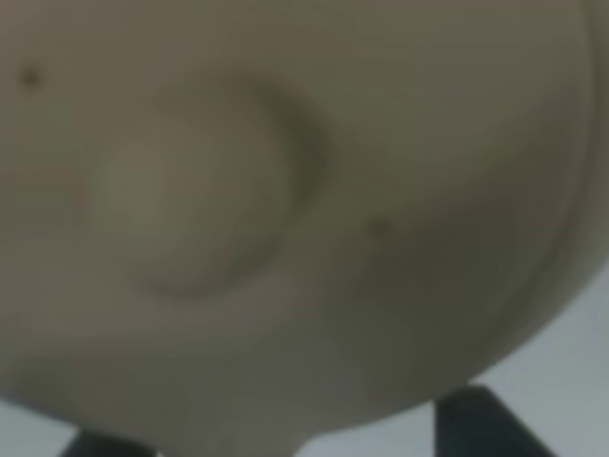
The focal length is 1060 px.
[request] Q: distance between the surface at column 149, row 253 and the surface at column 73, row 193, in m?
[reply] 0.008 metres
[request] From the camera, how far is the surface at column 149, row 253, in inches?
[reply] 3.5 inches
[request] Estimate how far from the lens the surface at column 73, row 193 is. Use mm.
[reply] 88 millimetres
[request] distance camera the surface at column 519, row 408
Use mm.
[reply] 166 millimetres
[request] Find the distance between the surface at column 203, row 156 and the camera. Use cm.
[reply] 8.6 centimetres
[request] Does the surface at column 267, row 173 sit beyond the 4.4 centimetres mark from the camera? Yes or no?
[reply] yes
